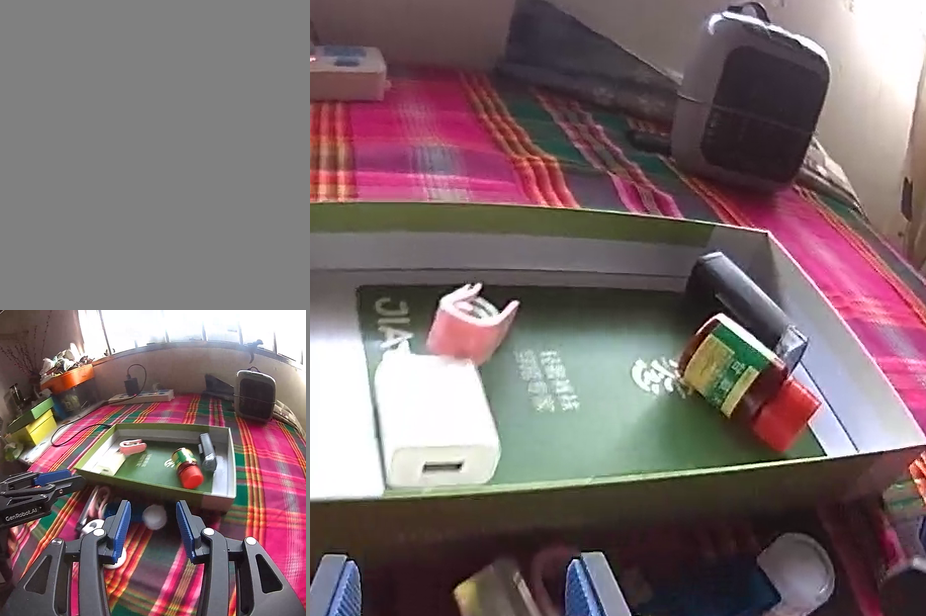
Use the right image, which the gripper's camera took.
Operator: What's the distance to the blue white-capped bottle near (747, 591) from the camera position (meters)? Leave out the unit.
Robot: 0.175
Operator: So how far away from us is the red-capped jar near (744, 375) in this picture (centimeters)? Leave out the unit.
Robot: 23.8
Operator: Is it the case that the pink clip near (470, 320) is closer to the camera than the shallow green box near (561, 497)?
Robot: No.
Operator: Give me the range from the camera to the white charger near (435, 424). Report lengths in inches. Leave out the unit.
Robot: 6.8
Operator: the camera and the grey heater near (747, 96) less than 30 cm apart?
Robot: No.
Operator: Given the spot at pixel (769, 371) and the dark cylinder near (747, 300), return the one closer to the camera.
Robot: spot at pixel (769, 371)
